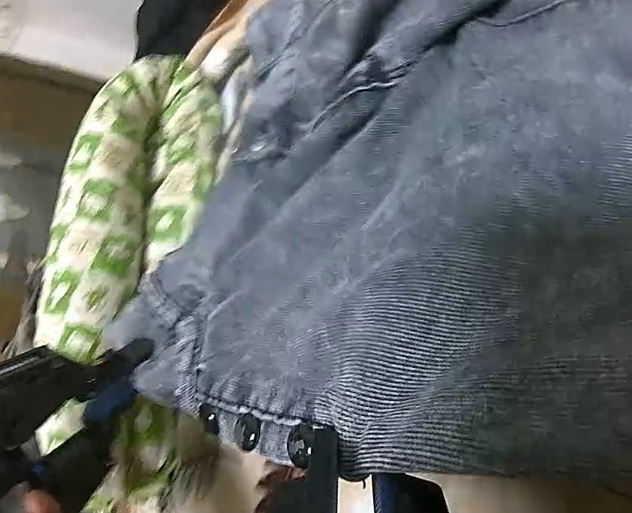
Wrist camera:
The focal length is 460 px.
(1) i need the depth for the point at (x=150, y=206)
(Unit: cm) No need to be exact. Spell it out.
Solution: forty-eight centimetres
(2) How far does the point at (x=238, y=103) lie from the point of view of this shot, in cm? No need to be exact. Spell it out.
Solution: forty-nine centimetres
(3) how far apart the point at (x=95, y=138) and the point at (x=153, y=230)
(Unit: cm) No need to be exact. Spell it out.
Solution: twelve centimetres
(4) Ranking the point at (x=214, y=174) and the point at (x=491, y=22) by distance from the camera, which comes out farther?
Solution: the point at (x=214, y=174)
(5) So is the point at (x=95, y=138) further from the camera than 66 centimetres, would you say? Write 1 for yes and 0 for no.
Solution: 0
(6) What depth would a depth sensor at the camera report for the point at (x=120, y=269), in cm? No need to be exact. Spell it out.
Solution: forty-three centimetres
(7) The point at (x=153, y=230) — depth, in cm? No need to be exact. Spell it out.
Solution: forty-seven centimetres
